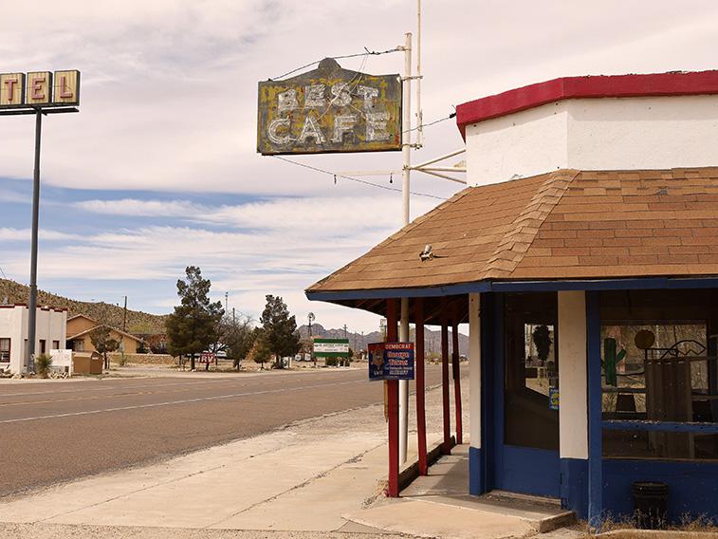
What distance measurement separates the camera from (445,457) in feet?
50.4

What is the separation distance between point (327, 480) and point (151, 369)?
66.2 meters

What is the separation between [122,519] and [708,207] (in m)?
7.56

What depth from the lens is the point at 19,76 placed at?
60106mm

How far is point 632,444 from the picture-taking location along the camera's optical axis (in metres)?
9.73

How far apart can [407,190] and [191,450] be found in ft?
23.3

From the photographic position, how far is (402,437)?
541 inches

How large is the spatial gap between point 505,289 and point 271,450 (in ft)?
32.4

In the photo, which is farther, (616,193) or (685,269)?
(616,193)

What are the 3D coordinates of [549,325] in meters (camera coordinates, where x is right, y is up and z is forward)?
(2.30, -0.67, 10.66)

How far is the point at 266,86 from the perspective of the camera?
50.2 feet

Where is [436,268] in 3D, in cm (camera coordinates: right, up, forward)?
(91, 2, 1028)

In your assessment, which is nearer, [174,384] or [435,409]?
[435,409]

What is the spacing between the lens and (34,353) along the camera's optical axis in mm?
56303

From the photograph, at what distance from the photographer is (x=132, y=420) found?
23.5 meters

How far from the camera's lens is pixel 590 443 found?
30.3 ft

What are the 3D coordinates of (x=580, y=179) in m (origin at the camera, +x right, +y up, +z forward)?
(2.75, 1.11, 10.97)

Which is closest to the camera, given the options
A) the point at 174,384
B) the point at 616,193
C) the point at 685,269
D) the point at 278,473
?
the point at 685,269

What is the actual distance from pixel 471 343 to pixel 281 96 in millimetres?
6247

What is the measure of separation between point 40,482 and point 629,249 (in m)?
9.20

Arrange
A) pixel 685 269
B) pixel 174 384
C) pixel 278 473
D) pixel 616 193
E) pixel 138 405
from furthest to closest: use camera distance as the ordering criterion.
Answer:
1. pixel 174 384
2. pixel 138 405
3. pixel 278 473
4. pixel 616 193
5. pixel 685 269

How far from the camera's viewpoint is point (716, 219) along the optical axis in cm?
970

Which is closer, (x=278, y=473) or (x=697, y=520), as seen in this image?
(x=697, y=520)
